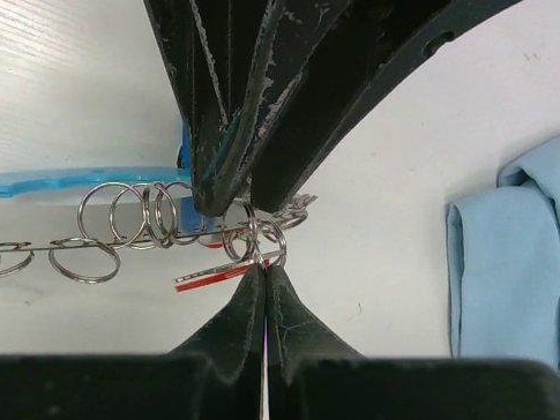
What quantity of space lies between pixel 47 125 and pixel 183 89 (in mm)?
132

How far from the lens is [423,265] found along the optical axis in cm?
39.8

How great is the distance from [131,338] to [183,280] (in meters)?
0.047

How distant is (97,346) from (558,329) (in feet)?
1.394

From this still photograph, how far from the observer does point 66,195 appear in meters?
0.239

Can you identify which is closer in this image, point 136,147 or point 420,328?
point 136,147

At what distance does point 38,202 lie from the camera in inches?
9.13

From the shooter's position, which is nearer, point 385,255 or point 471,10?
point 471,10

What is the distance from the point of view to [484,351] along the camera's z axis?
16.87 inches

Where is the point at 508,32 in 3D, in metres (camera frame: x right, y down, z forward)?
(0.211, -0.163, 0.420)

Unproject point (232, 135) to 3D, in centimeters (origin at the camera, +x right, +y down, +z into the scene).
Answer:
(-1.3, -2.0, 12.3)

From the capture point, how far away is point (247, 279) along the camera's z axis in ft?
0.415

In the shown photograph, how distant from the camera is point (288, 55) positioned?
0.101 metres

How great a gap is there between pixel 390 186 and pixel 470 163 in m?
0.100

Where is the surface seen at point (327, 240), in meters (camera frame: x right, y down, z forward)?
(0.035, 0.023, 0.340)

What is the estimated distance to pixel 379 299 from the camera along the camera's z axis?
37.6 centimetres

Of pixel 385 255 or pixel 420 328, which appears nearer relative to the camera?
pixel 385 255

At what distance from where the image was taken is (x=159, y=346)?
28.1 centimetres

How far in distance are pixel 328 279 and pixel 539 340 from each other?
0.242 meters

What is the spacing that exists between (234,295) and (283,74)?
5.4cm

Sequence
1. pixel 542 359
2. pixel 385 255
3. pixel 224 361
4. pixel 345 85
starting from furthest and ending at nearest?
pixel 542 359, pixel 385 255, pixel 345 85, pixel 224 361

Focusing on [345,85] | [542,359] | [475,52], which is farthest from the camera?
[542,359]

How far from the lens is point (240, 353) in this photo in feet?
0.251
